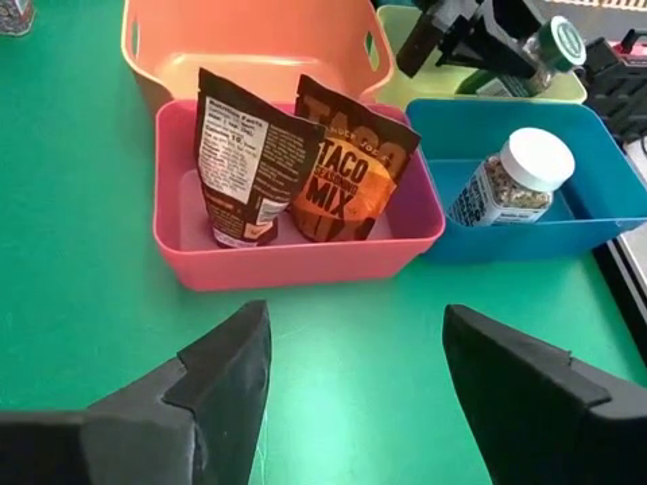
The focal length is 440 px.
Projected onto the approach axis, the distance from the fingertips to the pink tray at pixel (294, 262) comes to 16.3 cm.
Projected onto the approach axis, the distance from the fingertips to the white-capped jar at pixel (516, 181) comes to 18.4 cm.
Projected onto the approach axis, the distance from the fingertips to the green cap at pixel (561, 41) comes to 29.1 cm.
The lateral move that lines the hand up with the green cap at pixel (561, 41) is 18.3 cm right.
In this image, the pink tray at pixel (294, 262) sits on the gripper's left.
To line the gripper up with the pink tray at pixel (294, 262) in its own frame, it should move 2.8 cm left and 5.2 cm down.
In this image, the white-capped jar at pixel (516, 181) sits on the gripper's right.
